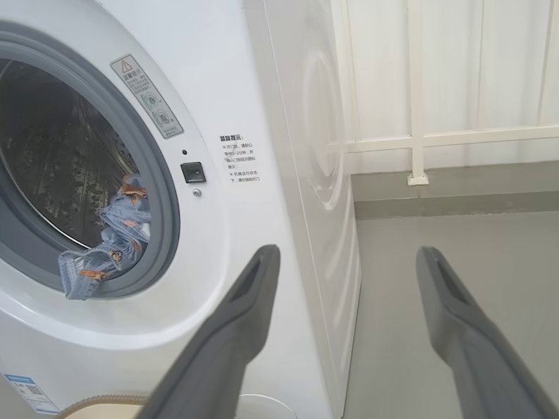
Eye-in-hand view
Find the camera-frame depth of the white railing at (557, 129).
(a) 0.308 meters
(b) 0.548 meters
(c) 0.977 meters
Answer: (c)
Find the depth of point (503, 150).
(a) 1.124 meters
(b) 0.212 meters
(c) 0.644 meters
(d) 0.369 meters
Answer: (a)
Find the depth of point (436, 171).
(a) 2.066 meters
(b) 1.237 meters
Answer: (b)
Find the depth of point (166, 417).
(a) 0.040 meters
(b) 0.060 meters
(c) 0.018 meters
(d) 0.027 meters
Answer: (b)
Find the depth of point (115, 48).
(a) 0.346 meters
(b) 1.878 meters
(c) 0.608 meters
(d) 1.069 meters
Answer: (a)
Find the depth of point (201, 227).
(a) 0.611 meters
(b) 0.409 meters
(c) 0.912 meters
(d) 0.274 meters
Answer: (b)
